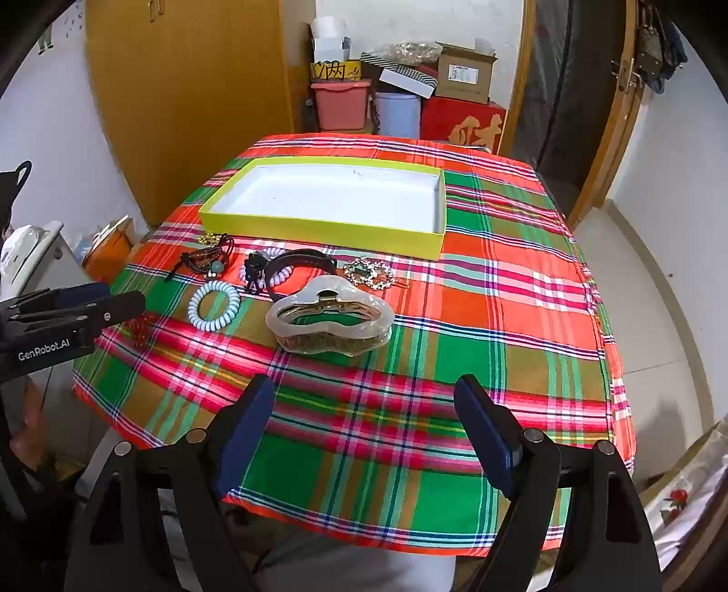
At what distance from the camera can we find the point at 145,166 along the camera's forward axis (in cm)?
76.2

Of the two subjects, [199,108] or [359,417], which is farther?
[199,108]

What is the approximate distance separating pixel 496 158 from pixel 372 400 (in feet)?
1.609

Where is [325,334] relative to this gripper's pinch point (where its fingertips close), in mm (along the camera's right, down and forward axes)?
(-26, -17, 58)

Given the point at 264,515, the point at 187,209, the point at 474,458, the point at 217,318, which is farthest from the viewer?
the point at 187,209

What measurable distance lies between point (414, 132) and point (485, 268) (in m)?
1.019

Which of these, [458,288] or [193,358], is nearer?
[193,358]

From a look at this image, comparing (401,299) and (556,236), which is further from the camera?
(556,236)

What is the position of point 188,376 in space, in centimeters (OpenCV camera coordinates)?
(-14.4, 5.8, 19.4)

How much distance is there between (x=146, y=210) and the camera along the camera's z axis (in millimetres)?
937

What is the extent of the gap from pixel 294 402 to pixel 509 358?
170mm

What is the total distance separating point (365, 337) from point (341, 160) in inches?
11.06

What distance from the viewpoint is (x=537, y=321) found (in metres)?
0.224

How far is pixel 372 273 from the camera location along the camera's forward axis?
0.828 ft

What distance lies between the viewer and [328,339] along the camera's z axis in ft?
0.630

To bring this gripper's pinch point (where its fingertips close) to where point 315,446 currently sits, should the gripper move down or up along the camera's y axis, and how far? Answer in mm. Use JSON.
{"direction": "down", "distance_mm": 56}

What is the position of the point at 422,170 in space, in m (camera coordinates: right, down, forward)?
(0.080, -0.181, 0.338)

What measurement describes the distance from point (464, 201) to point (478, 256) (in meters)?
0.115

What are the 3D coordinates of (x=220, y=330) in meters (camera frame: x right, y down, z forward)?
(-0.123, 0.022, 0.222)

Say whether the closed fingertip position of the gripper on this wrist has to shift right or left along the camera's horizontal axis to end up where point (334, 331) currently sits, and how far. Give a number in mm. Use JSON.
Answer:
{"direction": "left", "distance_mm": 19}

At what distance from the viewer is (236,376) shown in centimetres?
19.7

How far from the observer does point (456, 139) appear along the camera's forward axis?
1.056 meters

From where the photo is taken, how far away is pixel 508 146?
1.124 metres

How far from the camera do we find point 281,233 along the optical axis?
28.2 cm

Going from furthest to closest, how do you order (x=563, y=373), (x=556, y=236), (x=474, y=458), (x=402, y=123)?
1. (x=402, y=123)
2. (x=556, y=236)
3. (x=563, y=373)
4. (x=474, y=458)

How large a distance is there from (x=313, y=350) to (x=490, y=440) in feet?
0.499

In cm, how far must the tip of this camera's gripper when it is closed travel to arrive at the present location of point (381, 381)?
7.0
